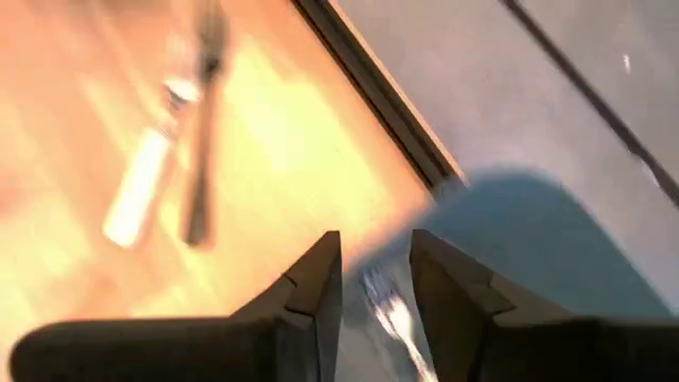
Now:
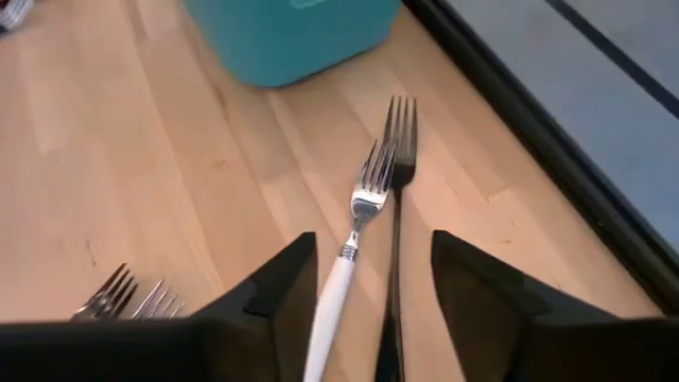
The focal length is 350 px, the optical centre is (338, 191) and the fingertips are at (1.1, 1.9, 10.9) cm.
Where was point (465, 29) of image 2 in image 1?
out of view
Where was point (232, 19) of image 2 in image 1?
out of view
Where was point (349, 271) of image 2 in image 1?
[167, 150]
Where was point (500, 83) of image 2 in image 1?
out of view
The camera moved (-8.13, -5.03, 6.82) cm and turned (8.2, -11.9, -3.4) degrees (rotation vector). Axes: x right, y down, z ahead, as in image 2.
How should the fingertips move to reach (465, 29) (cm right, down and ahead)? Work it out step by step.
In image 1: out of view, so can't triangulate
Depth ~ 28.3 cm
Right of the camera ~ 10.4 cm
Down from the camera ~ -13.3 cm
From the fingertips = (right, down, depth) - fingertips = (10.4, -13.3, 28.3) - (1.1, 1.9, 10.9) = (9.3, -15.2, 17.4) cm
Between the fingers? no
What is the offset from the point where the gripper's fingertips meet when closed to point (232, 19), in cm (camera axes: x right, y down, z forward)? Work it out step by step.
In image 1: out of view, so can't triangulate
Depth ~ 20.9 cm
Right of the camera = (x - centre x) * depth / focal length = (232 - 338) * 20.9 / 350 = -6.3 cm
Down from the camera = (y - centre y) * depth / focal length = (19 - 191) * 20.9 / 350 = -10.3 cm
From the fingertips = (right, down, depth) - fingertips = (-6.3, -10.3, 20.9) - (1.1, 1.9, 10.9) = (-7.4, -12.2, 10.0) cm
Between the fingers? no
